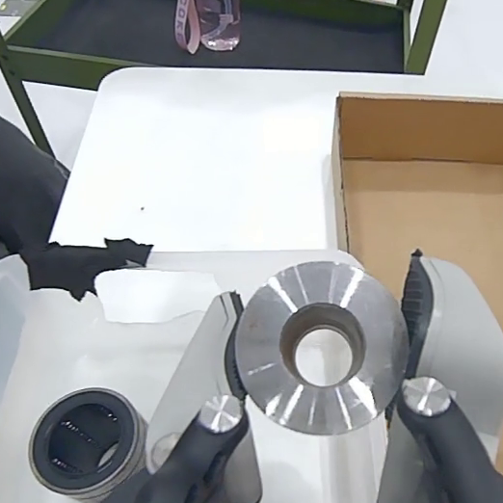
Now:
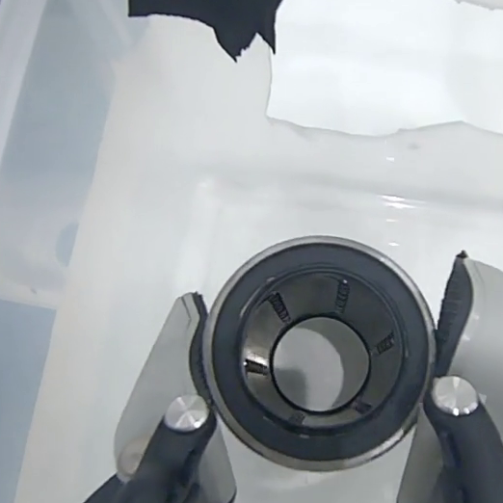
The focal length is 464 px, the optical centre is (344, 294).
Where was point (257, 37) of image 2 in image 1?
[88, 291]
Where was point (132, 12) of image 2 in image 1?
[31, 288]
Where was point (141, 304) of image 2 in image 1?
hidden
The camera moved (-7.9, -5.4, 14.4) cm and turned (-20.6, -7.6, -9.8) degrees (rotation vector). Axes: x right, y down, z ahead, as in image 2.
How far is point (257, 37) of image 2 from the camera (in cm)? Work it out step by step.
Same point in image 1: (88, 291)
Lens distortion: small
Without the rotation = (88, 291) rotated by (20.6, 7.6, 9.8) degrees = (164, 82)
Shift in x = 164 - 257 = -93 px
Pixels from centre = 164 - 344 = -180 px
Depth = (focal length * move right - pixels from centre * move ahead) / shift = (464 * (-7.9) - (-180) * 14.4) / (-93) = (-3665.6 - (-2592)) / (-93) = -1073.6 / (-93) = 11.5 cm
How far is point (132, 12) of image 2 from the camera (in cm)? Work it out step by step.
Same point in image 1: (31, 288)
Lens distortion: too large to triangulate
Depth by eye: about 10.6 cm
